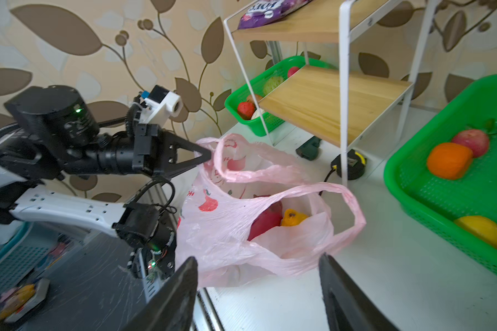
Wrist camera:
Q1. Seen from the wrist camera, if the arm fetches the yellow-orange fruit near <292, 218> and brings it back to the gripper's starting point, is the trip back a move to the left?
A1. yes

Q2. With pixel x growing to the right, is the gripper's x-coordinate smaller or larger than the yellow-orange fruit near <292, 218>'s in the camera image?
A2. smaller

